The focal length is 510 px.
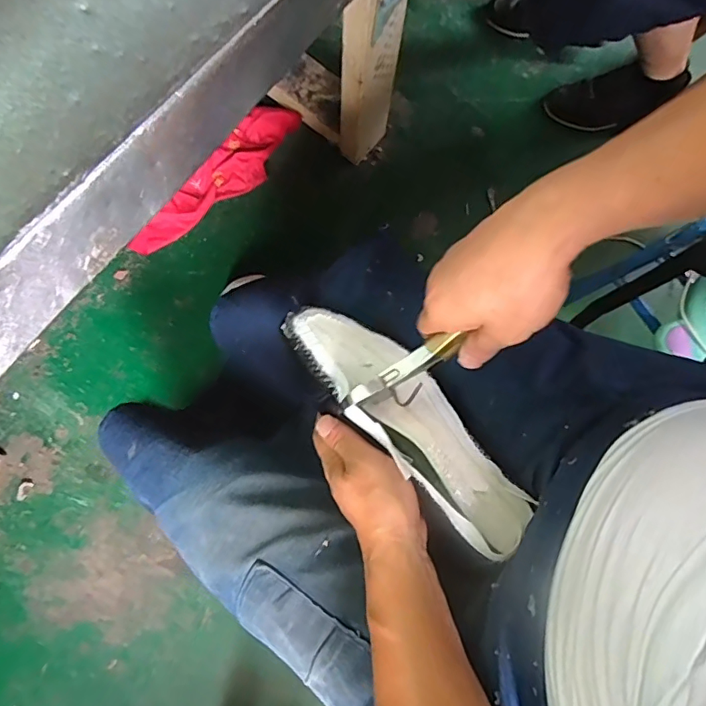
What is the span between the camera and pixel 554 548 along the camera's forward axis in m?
0.33

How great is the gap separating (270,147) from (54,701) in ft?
3.52

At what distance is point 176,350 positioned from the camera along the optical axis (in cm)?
98.5

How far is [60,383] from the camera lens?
3.213 ft

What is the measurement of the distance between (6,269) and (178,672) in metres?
0.85

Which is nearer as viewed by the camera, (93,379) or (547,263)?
(547,263)

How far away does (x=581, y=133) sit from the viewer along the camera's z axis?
43.60 inches

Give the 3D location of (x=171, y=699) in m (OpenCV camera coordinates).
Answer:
(-0.312, 0.596, 0.881)

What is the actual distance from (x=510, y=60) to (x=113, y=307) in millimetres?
1001

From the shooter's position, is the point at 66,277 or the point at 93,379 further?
the point at 93,379

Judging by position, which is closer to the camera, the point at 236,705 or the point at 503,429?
the point at 503,429

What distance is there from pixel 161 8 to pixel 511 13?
3.457 feet

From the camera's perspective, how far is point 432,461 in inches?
15.54

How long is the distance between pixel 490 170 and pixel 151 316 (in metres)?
0.77

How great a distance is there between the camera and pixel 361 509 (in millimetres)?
375

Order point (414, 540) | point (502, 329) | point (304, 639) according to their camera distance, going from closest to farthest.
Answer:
1. point (502, 329)
2. point (414, 540)
3. point (304, 639)

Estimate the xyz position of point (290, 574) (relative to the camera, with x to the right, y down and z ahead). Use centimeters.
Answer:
(-5.0, 18.0, 41.6)

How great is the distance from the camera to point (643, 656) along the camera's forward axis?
9.87 inches

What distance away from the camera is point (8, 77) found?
12.92 inches

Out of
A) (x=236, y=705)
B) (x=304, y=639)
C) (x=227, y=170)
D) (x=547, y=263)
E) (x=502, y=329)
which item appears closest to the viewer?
(x=547, y=263)

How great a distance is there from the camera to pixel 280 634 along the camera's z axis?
1.378 ft

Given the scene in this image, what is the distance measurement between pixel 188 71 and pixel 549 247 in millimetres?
252

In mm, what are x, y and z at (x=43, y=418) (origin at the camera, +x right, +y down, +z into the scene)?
(-586, 124, 968)
